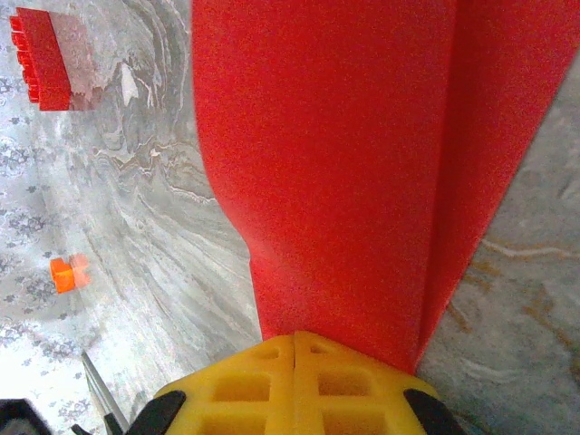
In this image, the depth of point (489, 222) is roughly 53 millimetres.
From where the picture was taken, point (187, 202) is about 137 millimetres away.
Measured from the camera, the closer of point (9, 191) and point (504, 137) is point (504, 137).
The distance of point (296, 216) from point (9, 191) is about 680 millimetres.
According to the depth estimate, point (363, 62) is 61 millimetres from the camera.
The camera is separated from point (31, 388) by 597 millimetres.
